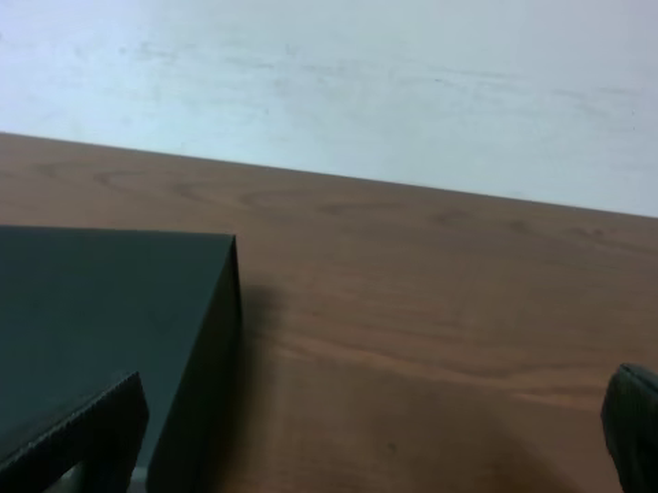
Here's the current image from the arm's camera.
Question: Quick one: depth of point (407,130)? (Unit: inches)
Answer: roughly 22.6 in

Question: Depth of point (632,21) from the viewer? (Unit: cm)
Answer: roughly 46.2 cm

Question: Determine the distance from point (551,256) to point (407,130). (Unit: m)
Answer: roughly 0.238 m

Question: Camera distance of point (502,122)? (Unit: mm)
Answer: roughly 543 mm

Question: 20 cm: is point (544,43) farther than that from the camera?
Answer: yes

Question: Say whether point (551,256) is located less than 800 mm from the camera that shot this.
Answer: yes

